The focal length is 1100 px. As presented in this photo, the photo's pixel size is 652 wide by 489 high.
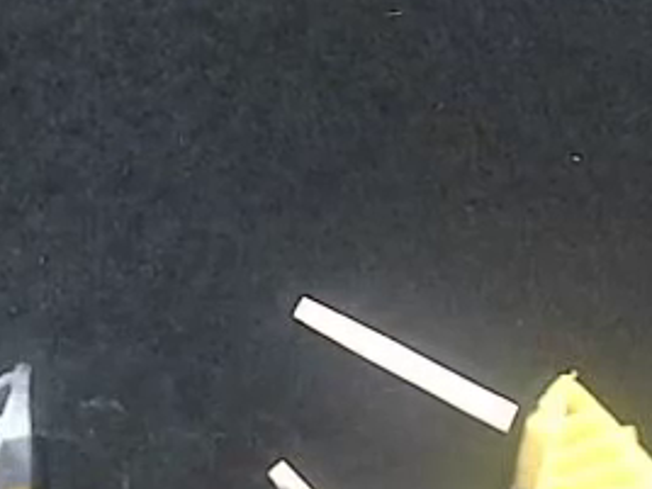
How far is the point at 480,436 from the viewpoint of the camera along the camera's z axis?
0.22m

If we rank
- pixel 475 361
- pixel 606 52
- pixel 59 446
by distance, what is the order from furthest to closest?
pixel 606 52
pixel 475 361
pixel 59 446

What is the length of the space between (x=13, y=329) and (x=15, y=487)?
0.273 ft

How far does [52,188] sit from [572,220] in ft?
0.35

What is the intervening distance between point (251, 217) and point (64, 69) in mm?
47

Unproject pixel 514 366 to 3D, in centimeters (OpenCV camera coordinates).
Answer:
(3.6, 2.4, 22.4)

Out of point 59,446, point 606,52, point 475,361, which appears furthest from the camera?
point 606,52

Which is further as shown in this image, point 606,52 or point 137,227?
point 606,52

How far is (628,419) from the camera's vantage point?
23.0 centimetres

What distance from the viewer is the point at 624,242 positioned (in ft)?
0.79

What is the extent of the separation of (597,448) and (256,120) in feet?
0.37

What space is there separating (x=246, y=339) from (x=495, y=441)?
5.1cm

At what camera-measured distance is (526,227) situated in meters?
0.23

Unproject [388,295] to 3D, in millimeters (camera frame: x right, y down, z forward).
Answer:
(12, 10, 220)

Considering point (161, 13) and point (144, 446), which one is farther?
point (161, 13)

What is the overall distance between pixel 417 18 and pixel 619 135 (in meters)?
0.05

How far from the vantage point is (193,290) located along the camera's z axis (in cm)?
20.7

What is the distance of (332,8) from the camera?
0.24m

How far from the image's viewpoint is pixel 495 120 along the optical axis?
0.792 ft

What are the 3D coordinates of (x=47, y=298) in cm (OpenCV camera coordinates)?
(-5.1, 1.0, 19.8)

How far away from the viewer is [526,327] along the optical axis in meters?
0.23

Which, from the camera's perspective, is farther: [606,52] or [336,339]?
[606,52]

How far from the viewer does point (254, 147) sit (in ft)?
0.72
